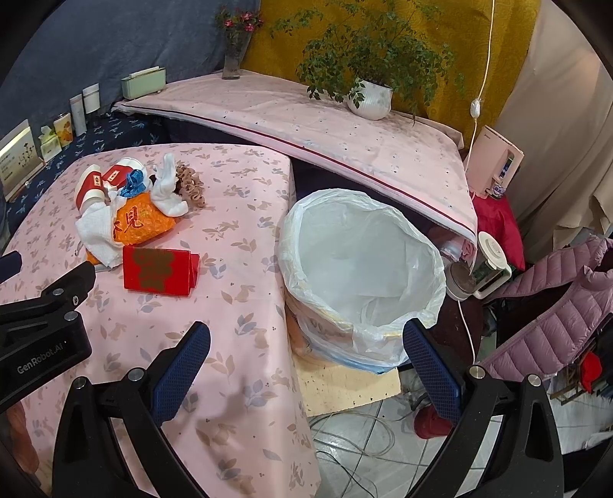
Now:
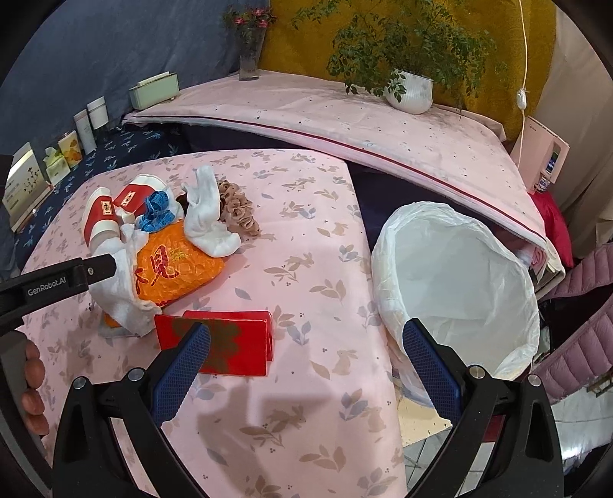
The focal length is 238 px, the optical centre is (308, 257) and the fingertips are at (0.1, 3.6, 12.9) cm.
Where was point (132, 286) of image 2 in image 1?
[111, 232]
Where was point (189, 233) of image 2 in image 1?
[153, 197]
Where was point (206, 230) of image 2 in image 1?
[165, 196]
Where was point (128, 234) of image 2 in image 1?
[112, 197]
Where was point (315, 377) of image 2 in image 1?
[222, 302]
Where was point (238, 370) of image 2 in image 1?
[170, 290]
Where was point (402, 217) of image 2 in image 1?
[314, 198]
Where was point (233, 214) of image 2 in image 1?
[186, 189]
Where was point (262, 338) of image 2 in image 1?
[187, 268]
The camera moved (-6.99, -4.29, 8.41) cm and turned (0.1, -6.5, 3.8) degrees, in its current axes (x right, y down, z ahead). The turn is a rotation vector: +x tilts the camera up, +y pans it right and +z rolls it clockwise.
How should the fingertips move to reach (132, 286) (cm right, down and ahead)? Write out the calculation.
Same point in image 1: (111, 232)
Lens distortion: too large to triangulate
Estimated depth ≈ 16.2 cm
Right of the camera ≈ -15.0 cm
Down from the camera ≈ 2.5 cm
Offset = (right, down, depth) − fingertips = (-15.0, 2.5, 16.2) − (0.1, 3.6, 12.9) = (-15.1, -1.1, 3.3) cm
Between the fingers? no
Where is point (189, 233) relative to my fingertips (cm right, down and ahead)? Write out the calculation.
Same point in image 1: (153, 197)
Lens distortion: too large to triangulate
Estimated depth ≈ 18.6 cm
Right of the camera ≈ -10.2 cm
Down from the camera ≈ -2.1 cm
Offset = (right, down, depth) − fingertips = (-10.2, -2.1, 18.6) − (0.1, 3.6, 12.9) = (-10.3, -5.7, 5.7) cm
Between the fingers? no
